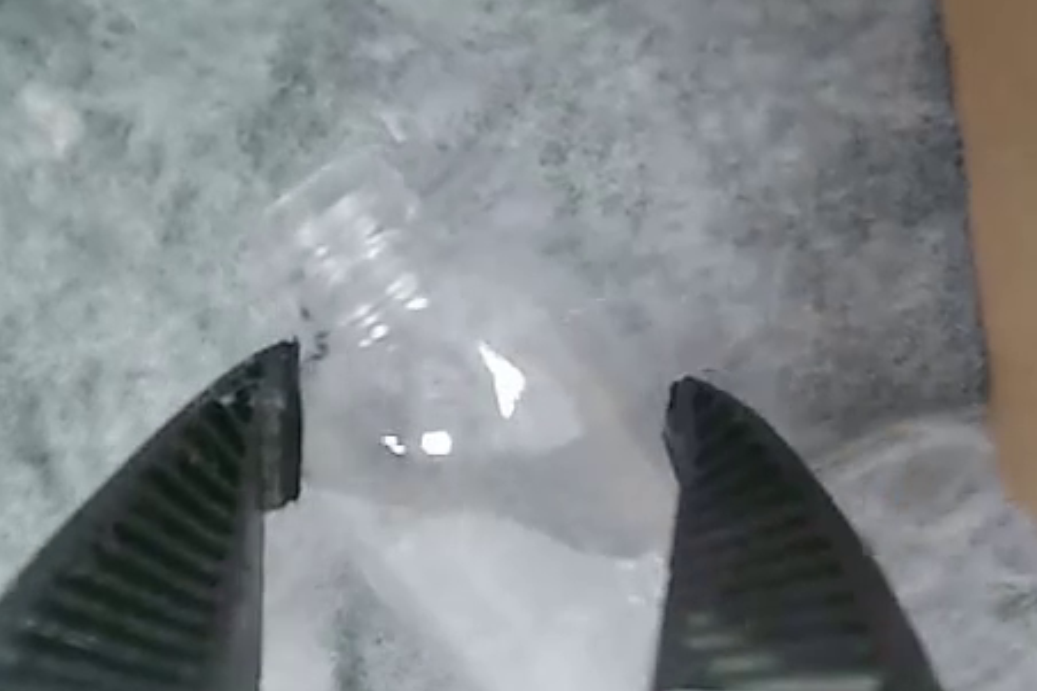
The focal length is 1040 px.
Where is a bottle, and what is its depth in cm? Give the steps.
Pixel: (482, 478)
Edges: (360, 572), (604, 339)
Apparent size = √((604 - 360)² + (572 - 339)²) = 337 px
Actual size ≈ 5.0 cm
Distance from the camera = focal length · actual size / apparent size = 1040 · 5.0 / 337 = 15.4 cm
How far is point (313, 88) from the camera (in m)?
0.130
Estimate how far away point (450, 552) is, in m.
0.149
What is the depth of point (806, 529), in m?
0.100
